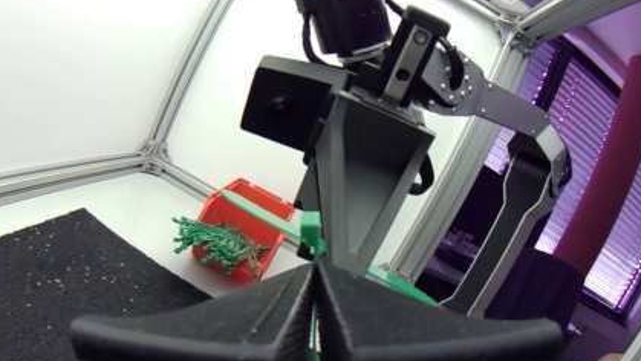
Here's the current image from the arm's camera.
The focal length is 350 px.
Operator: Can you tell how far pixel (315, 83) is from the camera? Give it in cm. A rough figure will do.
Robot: About 19 cm.
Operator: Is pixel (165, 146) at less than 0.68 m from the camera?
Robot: No.
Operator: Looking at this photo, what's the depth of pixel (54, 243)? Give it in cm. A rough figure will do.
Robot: The depth is 38 cm.
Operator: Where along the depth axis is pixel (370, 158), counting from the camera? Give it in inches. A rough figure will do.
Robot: About 6 in from the camera.
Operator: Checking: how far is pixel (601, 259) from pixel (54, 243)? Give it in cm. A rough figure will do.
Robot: I'd say 372 cm.
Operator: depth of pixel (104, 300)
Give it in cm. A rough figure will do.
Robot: 35 cm or so.
